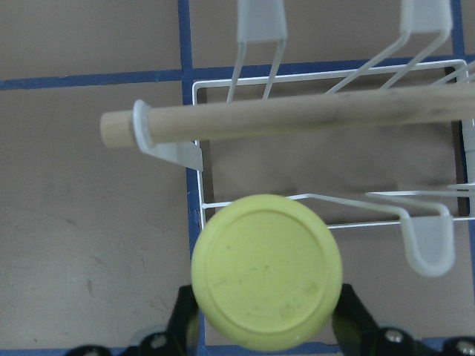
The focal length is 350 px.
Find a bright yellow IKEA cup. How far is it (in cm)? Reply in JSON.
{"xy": [266, 261], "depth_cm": 13.8}
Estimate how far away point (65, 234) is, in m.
0.30
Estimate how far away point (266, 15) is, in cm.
14.1
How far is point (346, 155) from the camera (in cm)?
29.5
